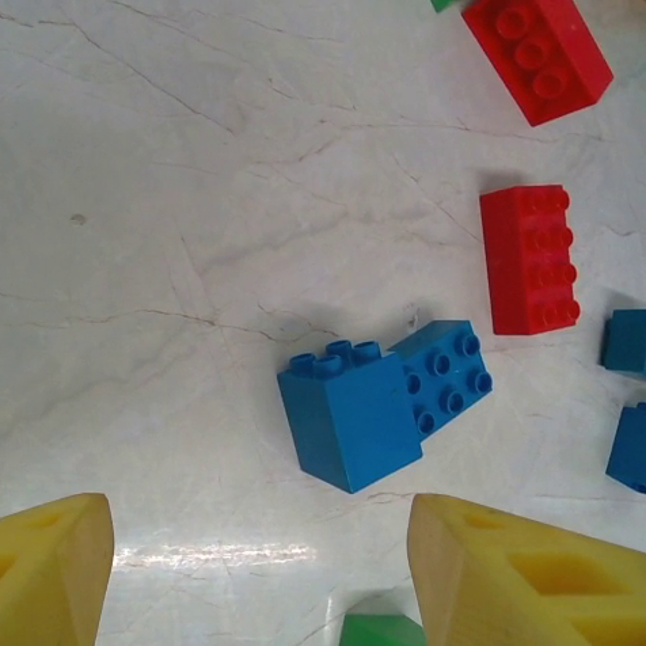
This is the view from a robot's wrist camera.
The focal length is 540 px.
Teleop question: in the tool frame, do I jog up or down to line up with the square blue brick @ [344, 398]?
down
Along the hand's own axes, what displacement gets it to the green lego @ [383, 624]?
right by 0.048 m / down by 0.121 m / forward by 0.063 m
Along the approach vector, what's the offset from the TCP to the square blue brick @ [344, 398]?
0.073 m
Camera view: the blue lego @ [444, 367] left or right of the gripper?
right
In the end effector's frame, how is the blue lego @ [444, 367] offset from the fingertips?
right by 0.070 m / down by 0.031 m / forward by 0.105 m
